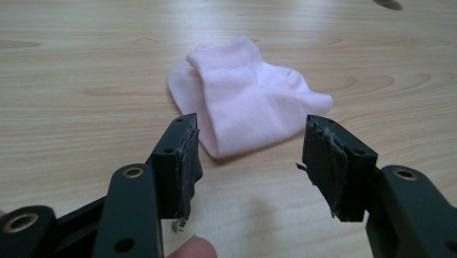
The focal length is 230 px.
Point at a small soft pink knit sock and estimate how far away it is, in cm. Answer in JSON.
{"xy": [251, 99], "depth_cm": 14.4}
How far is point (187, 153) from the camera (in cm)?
8.1
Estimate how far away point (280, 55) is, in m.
0.212
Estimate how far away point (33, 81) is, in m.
0.148
